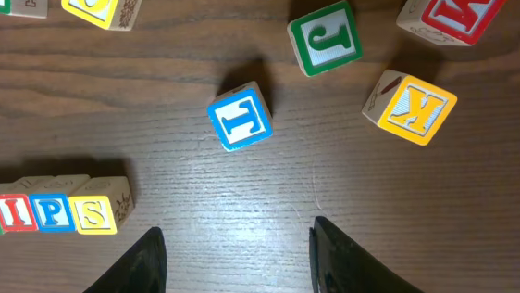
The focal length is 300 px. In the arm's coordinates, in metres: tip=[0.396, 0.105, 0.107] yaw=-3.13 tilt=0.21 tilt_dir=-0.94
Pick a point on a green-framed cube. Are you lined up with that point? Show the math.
Green-framed cube: at (323, 31)
Spot straight below the gripper: (251, 144)
Gap right in the picture ≈ 0.037 m
Gap up in the picture ≈ 0.072 m
Picture right, in the arm's axes = (cos(yaw), sin(yaw)) = (cos(-3.13), sin(-3.13)) = (-1.000, -0.012)
Picture up, in the arm's axes = (-sin(yaw), cos(yaw)) = (0.012, -1.000)
Move = gap right × picture right + gap up × picture up = 0.037 × (-1.000, -0.012) + 0.072 × (0.012, -1.000) = (-0.036, -0.072) m
New position = tip + move = (0.396, 0.105) + (-0.036, -0.072) = (0.360, 0.033) m
Length of the move = √((-0.036)² + (-0.072)²) = 0.080 m
Lined up (within 0.02 m)? 0.080 ≥ 0.02, so no
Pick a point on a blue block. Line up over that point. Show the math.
Blue block: at (237, 113)
Spot straight below the gripper: (251, 144)
Gap right in the picture ≈ -0.007 m
Gap up in the picture ≈ 0.027 m
Picture right, in the arm's axes = (cos(yaw), sin(yaw)) = (cos(-3.13), sin(-3.13)) = (-1.000, -0.012)
Picture up, in the arm's axes = (-sin(yaw), cos(yaw)) = (0.012, -1.000)
Move = gap right × picture right + gap up × picture up = -0.007 × (-1.000, -0.012) + 0.027 × (0.012, -1.000) = (0.007, -0.027) m
New position = tip + move = (0.396, 0.105) + (0.007, -0.027) = (0.403, 0.078) m
Length of the move = √(0.007² + (-0.027)²) = 0.028 m
Lined up before the move (within 0.02 m)? 0.028 ≥ 0.02, so no
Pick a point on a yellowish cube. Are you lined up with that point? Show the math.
Yellowish cube: at (408, 107)
Spot straight below the gripper: (251, 144)
Gap right in the picture ≈ 0.084 m
Gap up in the picture ≈ 0.034 m
Picture right, in the arm's axes = (cos(yaw), sin(yaw)) = (cos(-3.13), sin(-3.13)) = (-1.000, -0.012)
Picture up, in the arm's axes = (-sin(yaw), cos(yaw)) = (0.012, -1.000)
Move = gap right × picture right + gap up × picture up = 0.084 × (-1.000, -0.012) + 0.034 × (0.012, -1.000) = (-0.084, -0.035) m
New position = tip + move = (0.396, 0.105) + (-0.084, -0.035) = (0.312, 0.070) m
Length of the move = √((-0.084)² + (-0.035)²) = 0.091 m
Lined up (within 0.02 m)? 0.091 ≥ 0.02, so no
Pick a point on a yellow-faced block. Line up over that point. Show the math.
Yellow-faced block: at (91, 207)
Spot straight below the gripper: (251, 144)
Gap right in the picture ≈ -0.104 m
Gap up in the picture ≈ -0.039 m
Picture right, in the arm's axes = (cos(yaw), sin(yaw)) = (cos(-3.13), sin(-3.13)) = (-1.000, -0.012)
Picture up, in the arm's axes = (-sin(yaw), cos(yaw)) = (0.012, -1.000)
Move = gap right × picture right + gap up × picture up = -0.104 × (-1.000, -0.012) + (-0.039) × (0.012, -1.000) = (0.104, 0.040) m
New position = tip + move = (0.396, 0.105) + (0.104, 0.040) = (0.500, 0.145) m
Length of the move = √(0.104² + 0.040²) = 0.111 m
Lined up before the move (within 0.02 m)? 0.111 ≥ 0.02, so no
